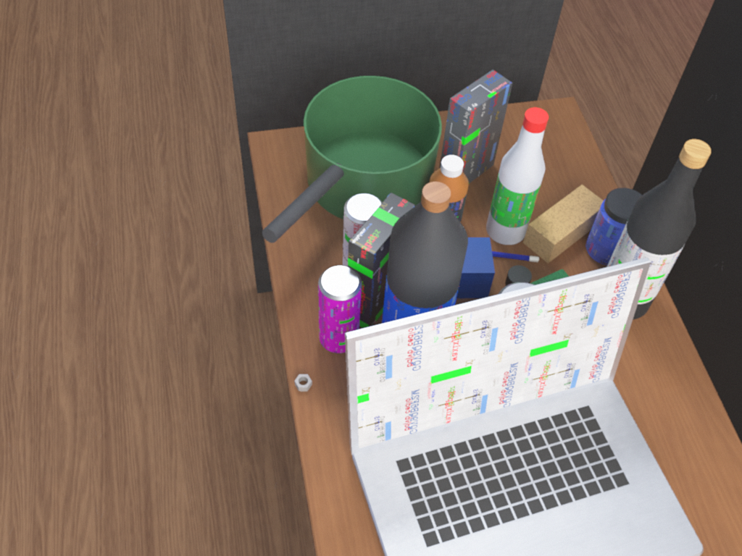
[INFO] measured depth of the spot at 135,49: 2.48 meters.
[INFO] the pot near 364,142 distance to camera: 1.37 meters.
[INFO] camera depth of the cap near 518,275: 1.21 meters.
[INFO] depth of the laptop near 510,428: 1.08 meters.
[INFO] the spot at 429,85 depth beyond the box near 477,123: 0.35 meters.
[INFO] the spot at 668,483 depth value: 1.05 meters.
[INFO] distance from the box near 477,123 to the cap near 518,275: 0.22 meters.
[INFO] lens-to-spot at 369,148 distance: 1.37 meters.
